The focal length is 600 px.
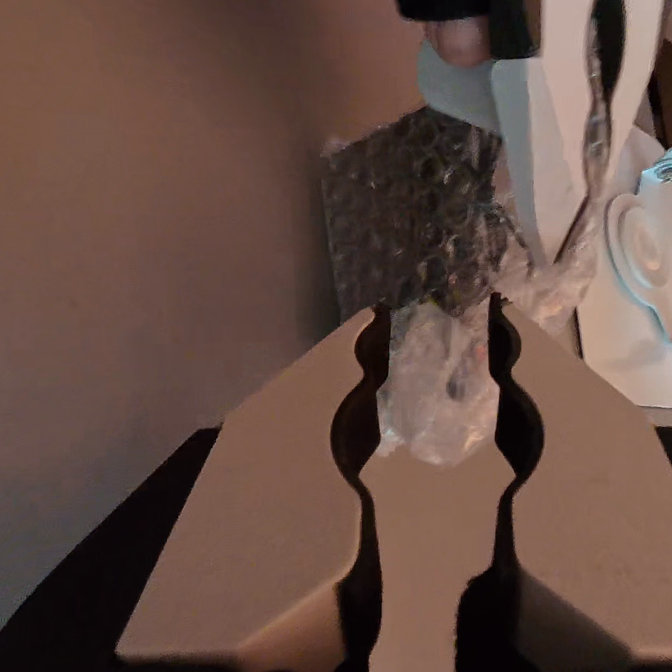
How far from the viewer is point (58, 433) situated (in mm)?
192

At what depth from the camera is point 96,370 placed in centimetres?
20.2

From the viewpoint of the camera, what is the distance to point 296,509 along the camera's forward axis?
0.263 feet

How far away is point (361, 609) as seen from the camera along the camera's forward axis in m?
0.07

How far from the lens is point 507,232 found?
0.18m

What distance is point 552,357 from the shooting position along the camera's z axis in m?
0.10

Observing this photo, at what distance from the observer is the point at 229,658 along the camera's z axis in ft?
0.21

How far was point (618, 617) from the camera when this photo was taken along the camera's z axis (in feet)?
0.20

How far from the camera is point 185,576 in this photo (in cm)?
7.3
